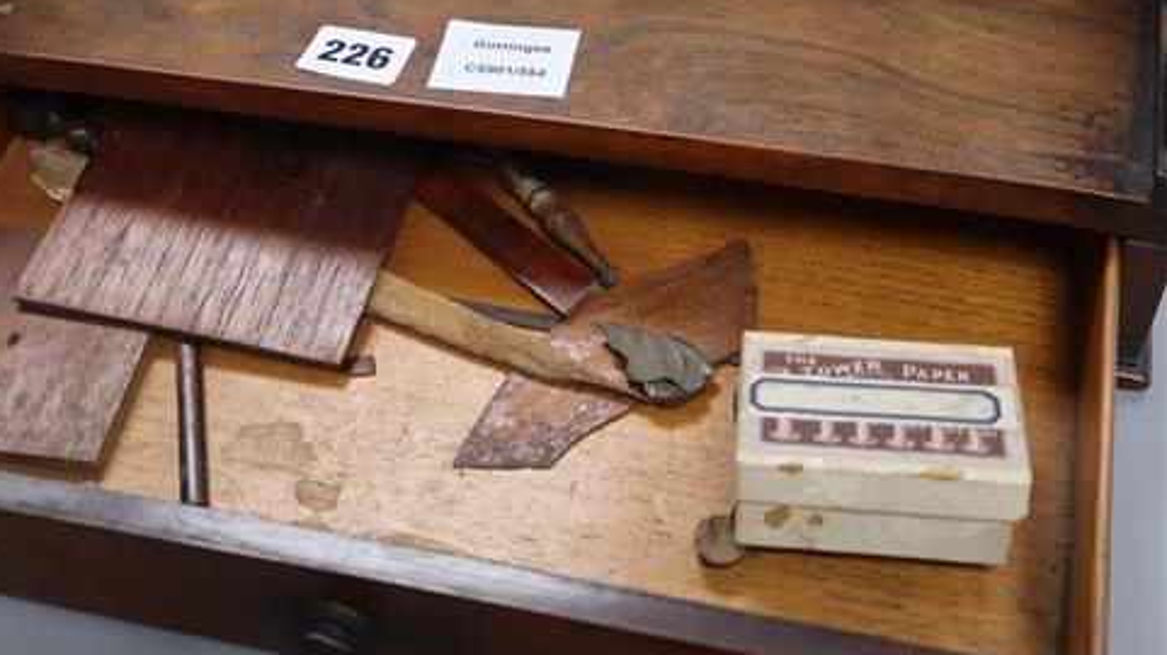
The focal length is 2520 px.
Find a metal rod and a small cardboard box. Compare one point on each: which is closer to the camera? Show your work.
Metal rod: pixel (190, 423), depth: about 76.2 cm
Small cardboard box: pixel (879, 447), depth: about 68.6 cm
Depths: 68.6 < 76.2
Answer: small cardboard box
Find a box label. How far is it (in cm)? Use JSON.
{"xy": [877, 367], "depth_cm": 70.5}
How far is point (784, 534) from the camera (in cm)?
71.2
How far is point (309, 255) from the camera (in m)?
0.796
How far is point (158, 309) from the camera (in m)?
0.788
